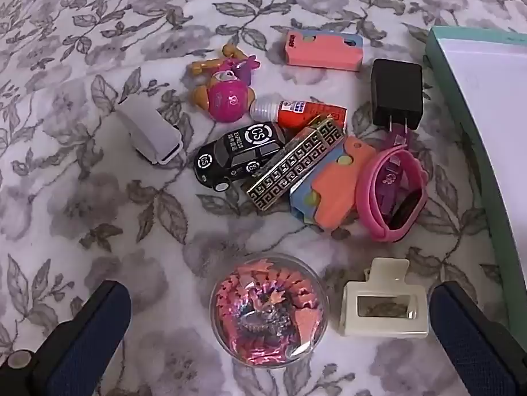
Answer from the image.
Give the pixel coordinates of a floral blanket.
(22,132)
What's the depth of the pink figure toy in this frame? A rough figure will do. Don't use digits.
twenty-six centimetres
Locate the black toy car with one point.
(236,156)
